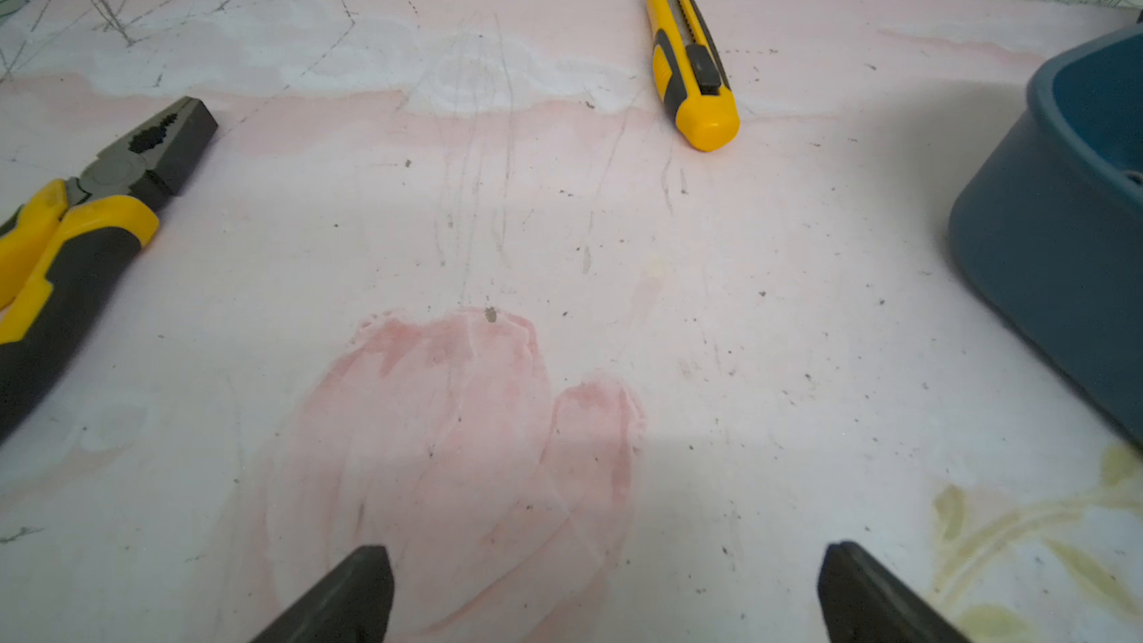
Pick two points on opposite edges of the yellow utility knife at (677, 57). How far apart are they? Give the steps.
Real size ~ 3.4 cm
Edges: (652, 66), (714, 44)
Apparent size = sqrt((714 - 652)**2 + (66 - 44)**2) = 66 px
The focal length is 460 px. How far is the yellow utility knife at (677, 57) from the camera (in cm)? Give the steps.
Depth = focal length * real size / apparent size = 460 * 3.4 / 66 = 23.7 cm
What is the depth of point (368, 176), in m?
0.200
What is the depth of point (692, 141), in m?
0.221
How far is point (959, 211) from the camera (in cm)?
19.4
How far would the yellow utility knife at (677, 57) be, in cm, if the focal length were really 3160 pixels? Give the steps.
Depth = focal length * real size / apparent size = 3160 * 3.4 / 66 = 162.8 cm
